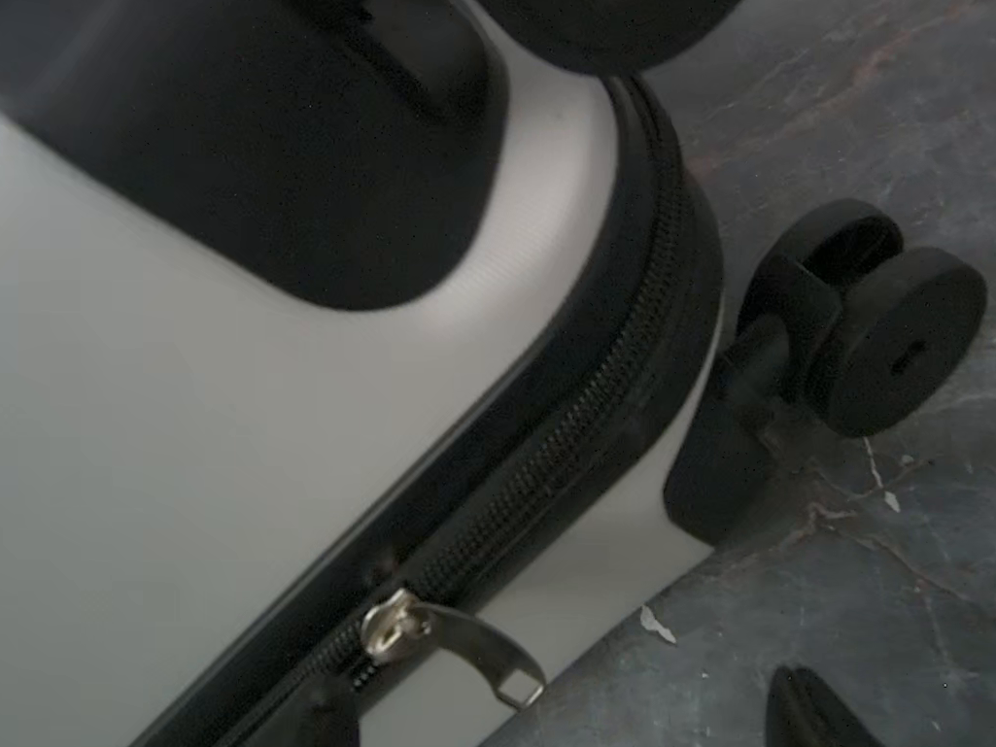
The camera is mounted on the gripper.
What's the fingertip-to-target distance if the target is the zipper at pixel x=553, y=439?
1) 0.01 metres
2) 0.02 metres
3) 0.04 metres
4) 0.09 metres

3

